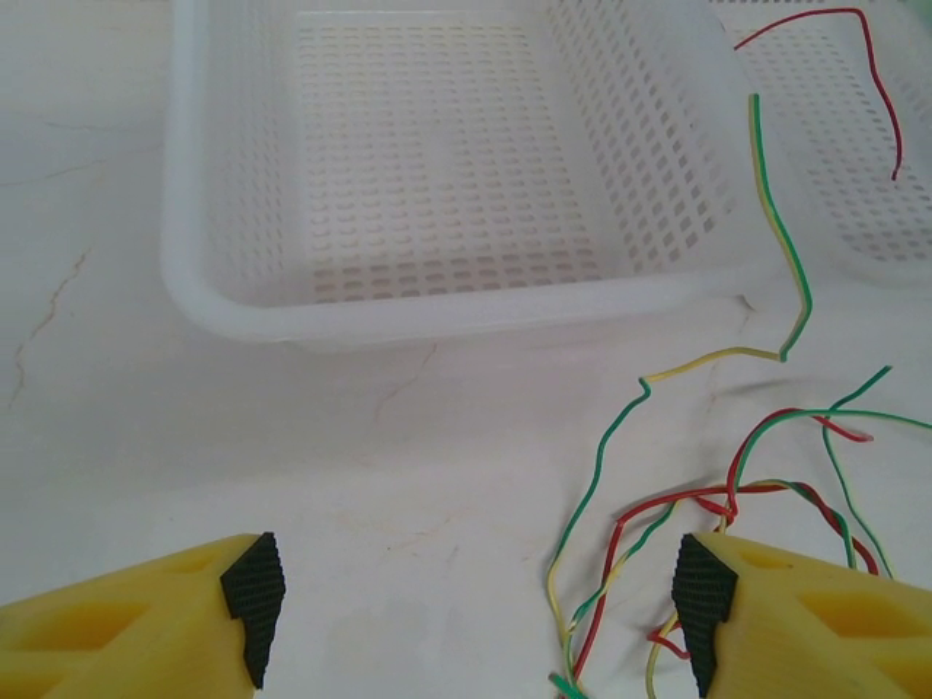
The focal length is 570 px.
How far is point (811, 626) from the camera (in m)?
0.06
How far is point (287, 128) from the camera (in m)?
0.36
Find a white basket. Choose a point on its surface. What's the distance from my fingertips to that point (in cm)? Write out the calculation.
Where the fingertips would meet: at (476, 561), depth ≈ 9.4 cm
White basket: at (396, 171), depth ≈ 36.5 cm
Ahead = object depth − fingertip depth = 36.5 − 9.4 = 27.1 cm
Right of the fingertips ≈ -4.6 cm
Down from the fingertips ≈ -14.8 cm
Straight-line distance = √(ahead² + right² + down²) = √(27.1² + (-4.6)² + (-14.8)²) = 31.2 cm
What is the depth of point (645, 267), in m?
0.33
